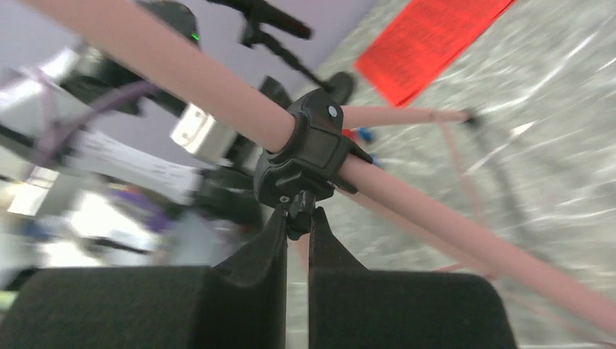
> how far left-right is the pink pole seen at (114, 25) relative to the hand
Left: 5.6 centimeters.
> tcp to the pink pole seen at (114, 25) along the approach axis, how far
1.6 centimeters.
